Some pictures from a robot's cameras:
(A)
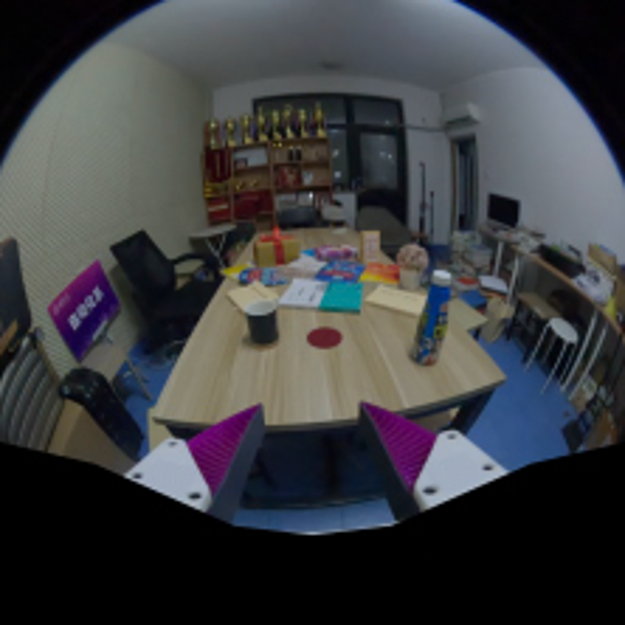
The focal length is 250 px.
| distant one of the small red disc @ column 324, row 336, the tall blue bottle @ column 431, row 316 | small red disc |
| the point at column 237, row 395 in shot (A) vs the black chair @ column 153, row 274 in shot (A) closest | point at column 237, row 395 in shot (A) |
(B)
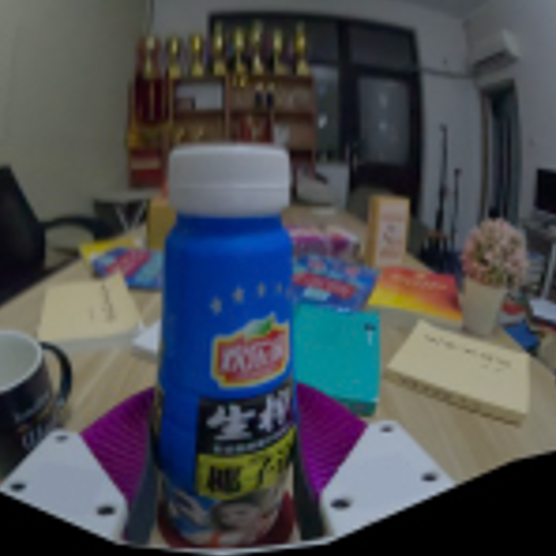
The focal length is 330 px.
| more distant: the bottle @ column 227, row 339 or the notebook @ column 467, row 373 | notebook |
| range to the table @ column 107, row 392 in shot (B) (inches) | 10.6 |
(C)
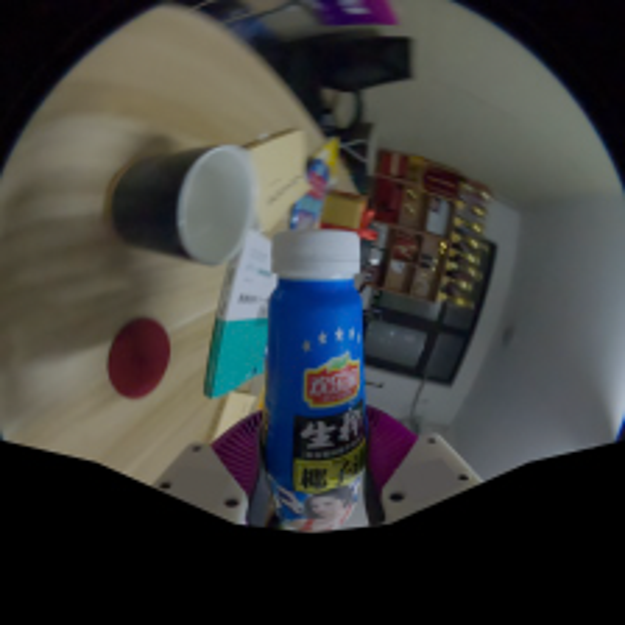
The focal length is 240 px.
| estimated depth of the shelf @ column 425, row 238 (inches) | 109.7 |
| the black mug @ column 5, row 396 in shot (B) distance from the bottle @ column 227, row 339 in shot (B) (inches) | 5.4 |
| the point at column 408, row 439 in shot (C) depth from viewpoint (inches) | 4.1 |
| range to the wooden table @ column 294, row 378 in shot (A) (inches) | 20.0 |
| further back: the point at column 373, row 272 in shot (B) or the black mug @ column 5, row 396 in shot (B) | point at column 373, row 272 in shot (B) |
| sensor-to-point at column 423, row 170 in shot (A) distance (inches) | 123.0 |
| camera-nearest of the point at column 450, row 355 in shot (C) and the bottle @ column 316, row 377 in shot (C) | bottle @ column 316, row 377 in shot (C) |
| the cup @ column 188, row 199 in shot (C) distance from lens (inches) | 4.1 |
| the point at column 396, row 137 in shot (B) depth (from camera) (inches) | 121.5 |
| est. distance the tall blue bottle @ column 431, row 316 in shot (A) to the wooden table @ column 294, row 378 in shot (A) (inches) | 12.4 |
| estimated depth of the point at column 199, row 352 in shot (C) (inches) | 12.3 |
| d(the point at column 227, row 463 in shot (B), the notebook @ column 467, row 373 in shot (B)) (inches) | 12.9 |
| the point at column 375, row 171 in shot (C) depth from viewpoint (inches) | 104.2 |
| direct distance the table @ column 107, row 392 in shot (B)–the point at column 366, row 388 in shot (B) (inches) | 9.7 |
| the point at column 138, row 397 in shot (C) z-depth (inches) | 7.8 |
